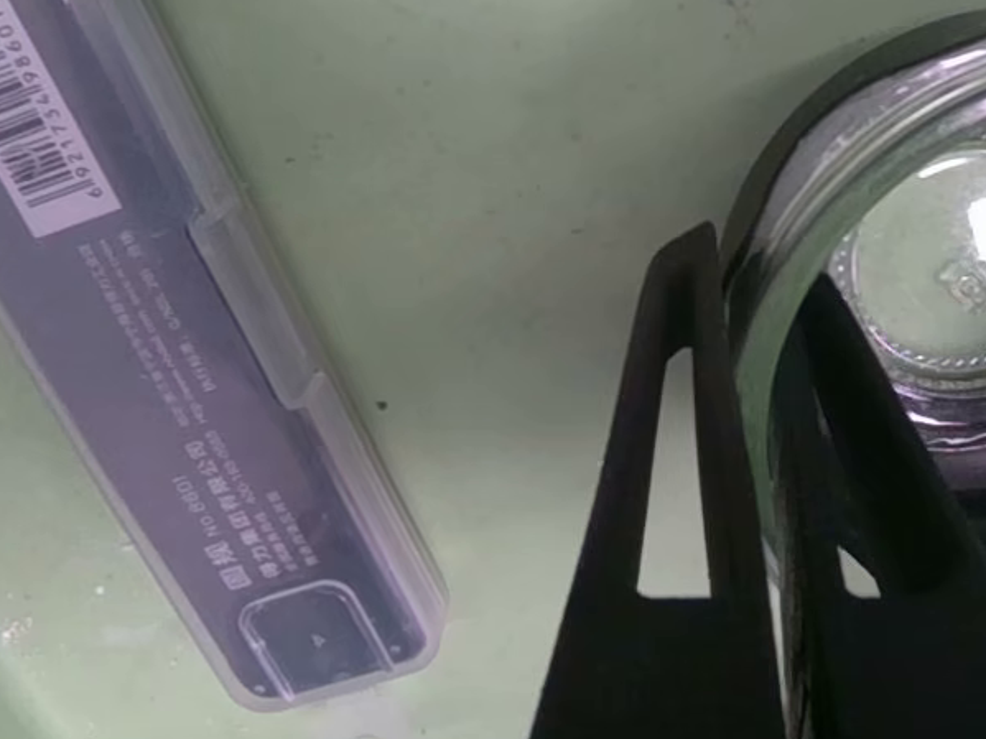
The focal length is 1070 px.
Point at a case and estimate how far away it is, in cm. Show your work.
Location: (107, 270)
Endpoints: (15, 347), (251, 208)
Size in pixels = sqrt((251 - 15)^2 + (347 - 208)^2) = 274 px
Actual size ≈ 3.7 cm
Depth = focal length * actual size / size in pixels = 1070 * 3.7 / 274 = 14.4 cm
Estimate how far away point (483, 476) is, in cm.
16.7
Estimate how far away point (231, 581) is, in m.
0.157
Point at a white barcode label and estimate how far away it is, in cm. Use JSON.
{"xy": [2, 92], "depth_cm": 12.9}
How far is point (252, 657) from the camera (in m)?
0.162
